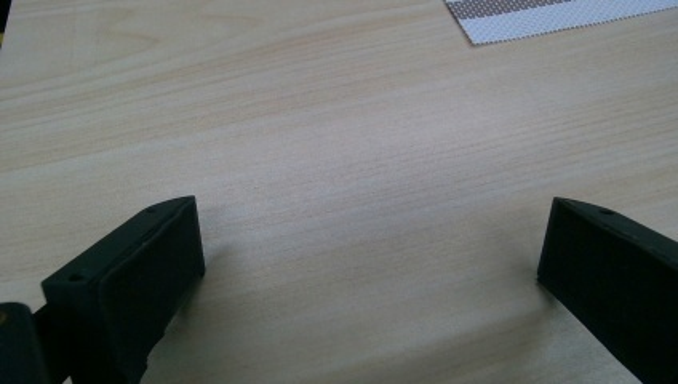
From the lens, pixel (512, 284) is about 3.7 inches away.
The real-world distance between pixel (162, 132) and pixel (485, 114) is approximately 4.3 inches.
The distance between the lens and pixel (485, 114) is 4.7 inches.
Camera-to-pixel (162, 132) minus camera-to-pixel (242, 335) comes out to 1.1 inches.
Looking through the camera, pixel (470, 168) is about 4.3 inches away.
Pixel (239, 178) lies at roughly 4.3 inches from the camera.
